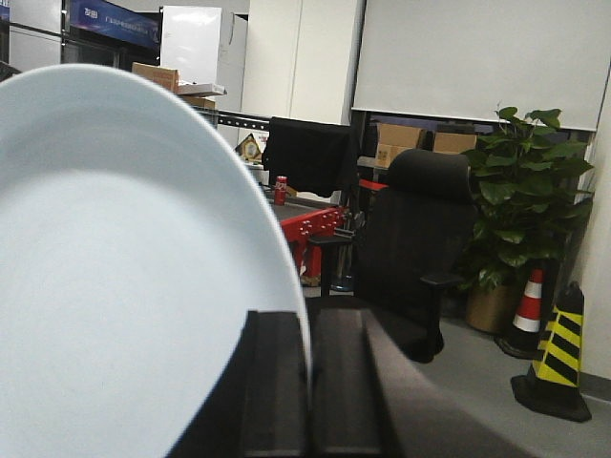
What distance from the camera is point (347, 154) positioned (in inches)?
88.06

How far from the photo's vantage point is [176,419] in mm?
158

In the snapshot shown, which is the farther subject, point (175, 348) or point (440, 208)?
point (440, 208)

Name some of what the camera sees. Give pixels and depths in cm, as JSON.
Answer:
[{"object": "plate", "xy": [115, 268], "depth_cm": 17.1}]

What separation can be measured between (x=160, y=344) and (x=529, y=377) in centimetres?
244.4

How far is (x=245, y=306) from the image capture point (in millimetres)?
154

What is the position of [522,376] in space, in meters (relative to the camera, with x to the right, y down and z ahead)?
(1.052, 0.801, 2.324)

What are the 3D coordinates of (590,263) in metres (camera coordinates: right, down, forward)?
(1.366, 0.249, 2.300)

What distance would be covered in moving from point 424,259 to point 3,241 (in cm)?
181.8

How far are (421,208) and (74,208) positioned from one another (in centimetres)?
187.5

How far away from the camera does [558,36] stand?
8.967ft

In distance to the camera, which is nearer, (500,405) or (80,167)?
(80,167)

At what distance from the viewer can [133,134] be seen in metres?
0.171

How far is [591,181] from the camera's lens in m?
2.609

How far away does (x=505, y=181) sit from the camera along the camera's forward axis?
2.597 meters

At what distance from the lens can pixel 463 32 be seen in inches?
115.69

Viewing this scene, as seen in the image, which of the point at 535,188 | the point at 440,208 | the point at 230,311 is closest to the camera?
the point at 230,311

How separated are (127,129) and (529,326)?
2.809 metres
